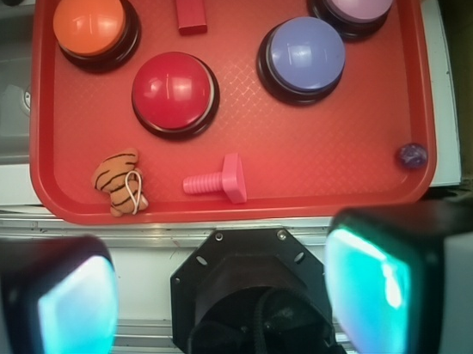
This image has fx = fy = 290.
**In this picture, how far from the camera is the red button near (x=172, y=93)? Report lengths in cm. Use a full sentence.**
In camera coordinates, the red button near (x=172, y=93) has a depth of 26.5 cm.

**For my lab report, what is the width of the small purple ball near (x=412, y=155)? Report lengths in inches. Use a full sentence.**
Edge to edge, the small purple ball near (x=412, y=155) spans 1.2 in.

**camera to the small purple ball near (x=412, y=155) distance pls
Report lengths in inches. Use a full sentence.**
The distance from the camera to the small purple ball near (x=412, y=155) is 11.2 in.

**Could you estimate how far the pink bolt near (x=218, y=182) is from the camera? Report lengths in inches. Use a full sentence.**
The z-distance from the camera to the pink bolt near (x=218, y=182) is 10.7 in.

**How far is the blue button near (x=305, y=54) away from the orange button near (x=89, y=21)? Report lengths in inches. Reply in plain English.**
Straight-line distance, the blue button near (x=305, y=54) to the orange button near (x=89, y=21): 8.3 in.

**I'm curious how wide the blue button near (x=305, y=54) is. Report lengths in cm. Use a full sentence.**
The estimated width of the blue button near (x=305, y=54) is 7.8 cm.

